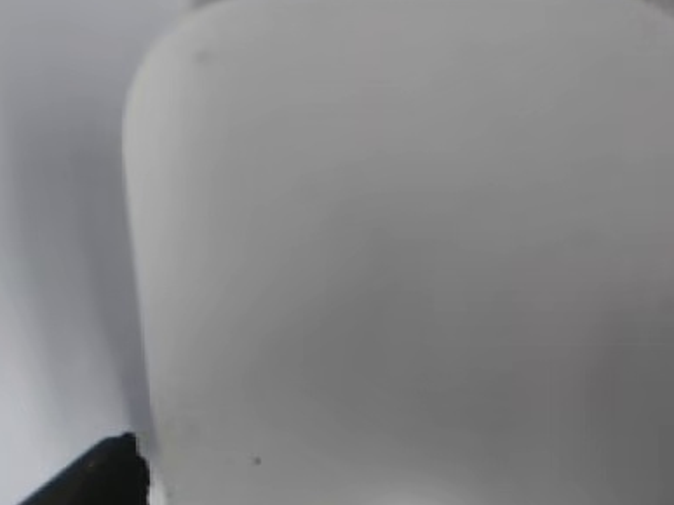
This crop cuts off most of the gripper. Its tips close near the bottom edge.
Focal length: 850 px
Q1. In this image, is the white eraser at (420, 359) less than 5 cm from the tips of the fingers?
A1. yes

